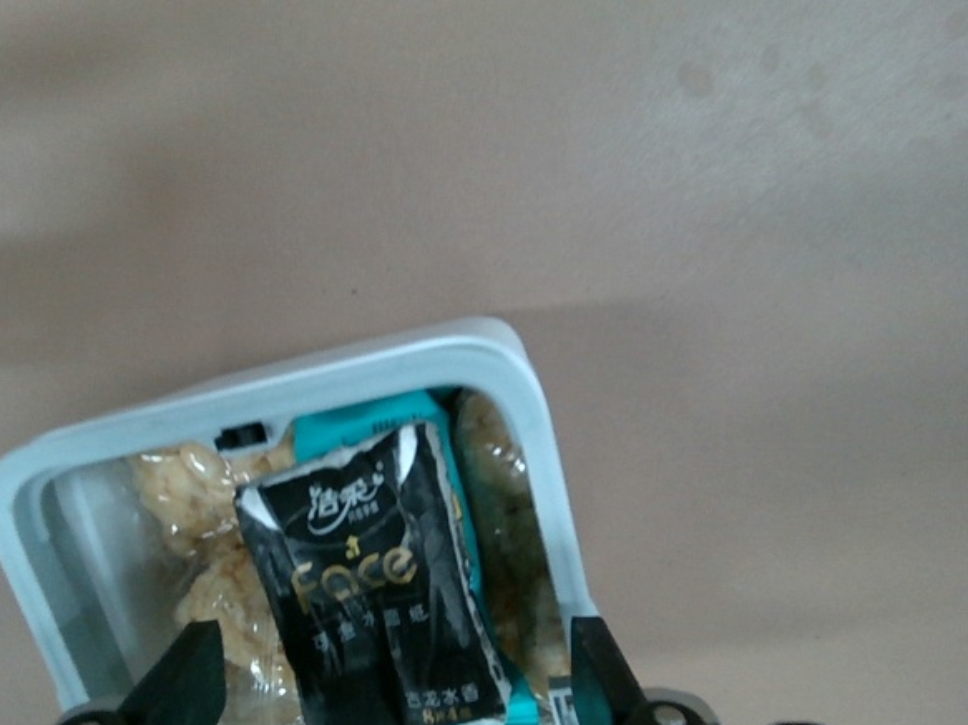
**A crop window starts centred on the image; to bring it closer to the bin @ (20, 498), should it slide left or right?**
left

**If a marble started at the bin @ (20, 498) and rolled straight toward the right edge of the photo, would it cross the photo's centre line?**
yes

